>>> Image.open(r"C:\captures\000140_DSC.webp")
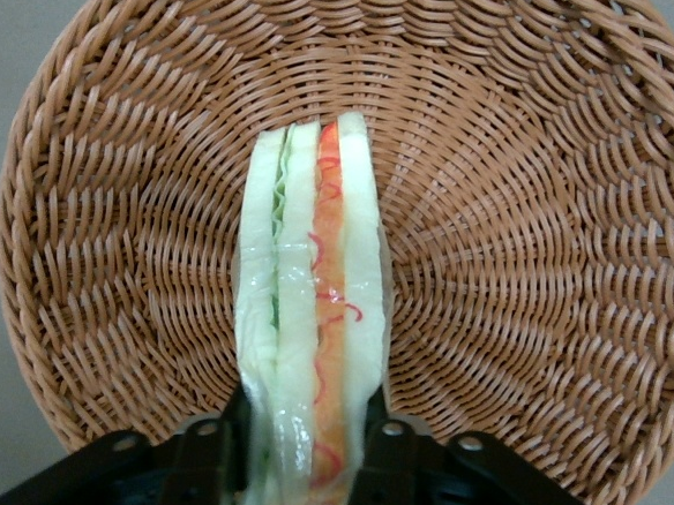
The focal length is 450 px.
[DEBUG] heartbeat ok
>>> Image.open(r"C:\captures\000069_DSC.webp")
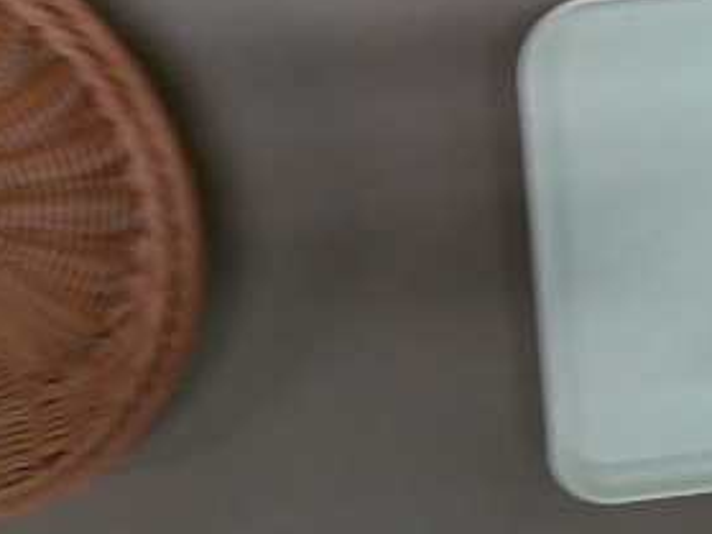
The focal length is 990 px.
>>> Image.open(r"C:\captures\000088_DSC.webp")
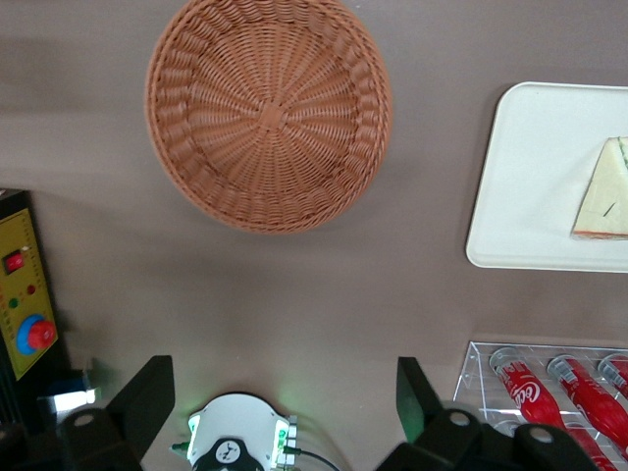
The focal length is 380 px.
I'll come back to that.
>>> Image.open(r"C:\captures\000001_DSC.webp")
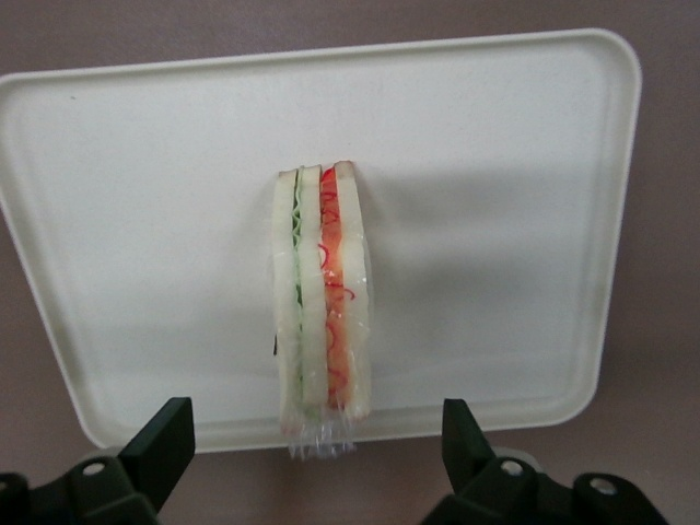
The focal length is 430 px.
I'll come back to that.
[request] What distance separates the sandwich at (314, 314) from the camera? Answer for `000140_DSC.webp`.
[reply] 136 millimeters, roughly.
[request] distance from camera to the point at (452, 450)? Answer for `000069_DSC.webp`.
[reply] Maybe 525 millimeters.
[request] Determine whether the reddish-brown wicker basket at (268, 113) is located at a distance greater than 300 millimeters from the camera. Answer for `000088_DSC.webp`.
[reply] Yes
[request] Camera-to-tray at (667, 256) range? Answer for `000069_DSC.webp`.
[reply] I'd estimate 475 millimeters.
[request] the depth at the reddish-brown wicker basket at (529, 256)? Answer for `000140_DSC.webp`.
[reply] The depth is 202 millimeters.
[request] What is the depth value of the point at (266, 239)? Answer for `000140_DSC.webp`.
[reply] It's about 147 millimeters away.
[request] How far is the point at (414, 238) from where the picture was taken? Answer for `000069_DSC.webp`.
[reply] About 481 millimeters.
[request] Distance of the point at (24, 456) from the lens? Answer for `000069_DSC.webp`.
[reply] It's 490 millimeters away.
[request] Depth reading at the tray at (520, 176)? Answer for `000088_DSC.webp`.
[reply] Maybe 535 millimeters.
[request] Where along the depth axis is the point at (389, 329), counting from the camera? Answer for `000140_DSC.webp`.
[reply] Estimated at 147 millimeters.
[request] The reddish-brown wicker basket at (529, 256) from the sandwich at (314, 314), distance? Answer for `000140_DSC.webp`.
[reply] approx 117 millimeters
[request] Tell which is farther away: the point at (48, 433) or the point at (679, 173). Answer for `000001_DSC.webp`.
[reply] The point at (48, 433) is more distant.
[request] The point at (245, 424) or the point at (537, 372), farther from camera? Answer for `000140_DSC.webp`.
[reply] The point at (537, 372), it's more distant.
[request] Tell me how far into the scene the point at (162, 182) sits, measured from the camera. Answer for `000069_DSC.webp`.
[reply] Looks like 417 millimeters.
